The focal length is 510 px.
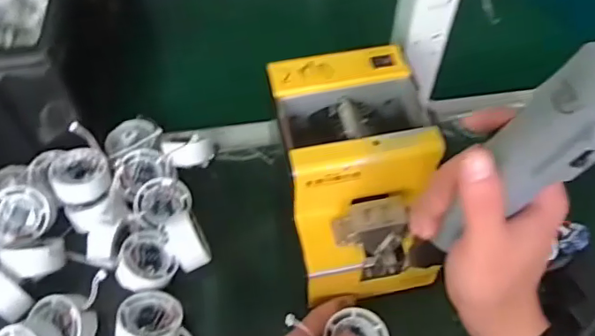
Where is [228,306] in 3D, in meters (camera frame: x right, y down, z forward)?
(-0.067, 0.133, 0.492)

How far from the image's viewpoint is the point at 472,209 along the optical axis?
0.875ft

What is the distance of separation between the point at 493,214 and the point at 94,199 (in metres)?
0.386

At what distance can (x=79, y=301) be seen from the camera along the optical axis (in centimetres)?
44.2

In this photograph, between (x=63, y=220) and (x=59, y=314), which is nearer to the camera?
(x=59, y=314)

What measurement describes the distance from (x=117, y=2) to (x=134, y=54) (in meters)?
0.078

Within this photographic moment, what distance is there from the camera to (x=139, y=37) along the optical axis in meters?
0.804

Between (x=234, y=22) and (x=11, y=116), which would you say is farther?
(x=234, y=22)

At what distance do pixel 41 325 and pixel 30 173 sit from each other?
16.4 cm

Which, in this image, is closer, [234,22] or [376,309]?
[376,309]

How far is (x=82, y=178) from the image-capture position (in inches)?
19.90

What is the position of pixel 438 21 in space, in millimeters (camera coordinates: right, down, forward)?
(133, -138, 482)

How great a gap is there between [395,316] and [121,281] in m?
0.249

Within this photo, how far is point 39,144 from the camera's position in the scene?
1.770 ft

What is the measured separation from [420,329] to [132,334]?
245 millimetres

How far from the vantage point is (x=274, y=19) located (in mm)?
742

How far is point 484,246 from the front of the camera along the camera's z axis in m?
0.274

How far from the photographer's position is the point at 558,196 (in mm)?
288

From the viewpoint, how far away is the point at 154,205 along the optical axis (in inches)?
20.05

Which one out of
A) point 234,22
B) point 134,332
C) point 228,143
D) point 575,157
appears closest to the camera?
point 575,157

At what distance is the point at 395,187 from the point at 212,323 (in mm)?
210

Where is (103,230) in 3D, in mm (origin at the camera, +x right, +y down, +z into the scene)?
(-180, 58, 475)

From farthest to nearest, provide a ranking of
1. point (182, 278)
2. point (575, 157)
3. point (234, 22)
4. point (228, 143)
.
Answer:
point (234, 22)
point (228, 143)
point (182, 278)
point (575, 157)
